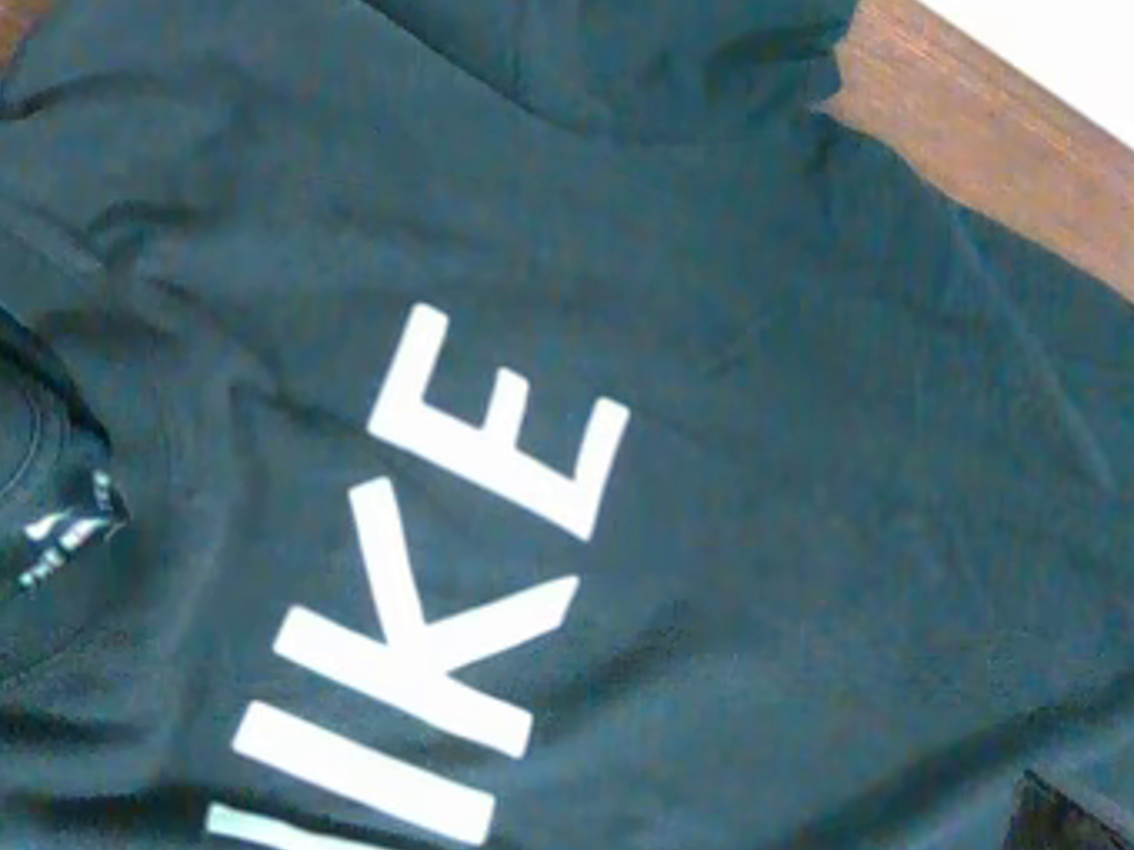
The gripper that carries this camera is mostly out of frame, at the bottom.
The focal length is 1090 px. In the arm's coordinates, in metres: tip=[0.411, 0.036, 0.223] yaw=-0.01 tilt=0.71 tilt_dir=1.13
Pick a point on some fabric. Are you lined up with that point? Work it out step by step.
Fabric: at (582, 505)
Going straight down, the gripper lands at: (198, 705)
Error right in the image ~ 0.119 m
Error up in the image ~ 0.064 m
Image right, in the arm's axes = (cos(yaw), sin(yaw)) = (cos(-0.01), sin(-0.01)) = (1.000, -0.010)
Image up, in the arm's axes = (-sin(yaw), cos(yaw)) = (0.010, 1.000)
Move = error right * image right + error up * image up = 0.119 * (1.000, -0.010) + 0.064 * (0.010, 1.000) = (0.120, 0.063) m
New position = tip + move = (0.411, 0.036) + (0.120, 0.063) = (0.531, 0.099) m
Length of the move = sqrt(0.120**2 + 0.063**2) = 0.136 m
Lined up (within 0.02 m)? 0.136 >= 0.02, so no
